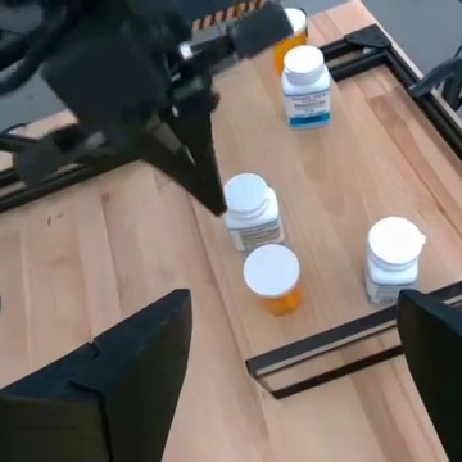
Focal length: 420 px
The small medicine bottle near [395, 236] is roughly 3.8 centimeters across.
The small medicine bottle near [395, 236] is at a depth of 31.4 centimeters.
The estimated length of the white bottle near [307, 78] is 8.8 centimeters.
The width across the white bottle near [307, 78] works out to 4.9 centimeters.
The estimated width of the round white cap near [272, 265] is 4.4 centimeters.
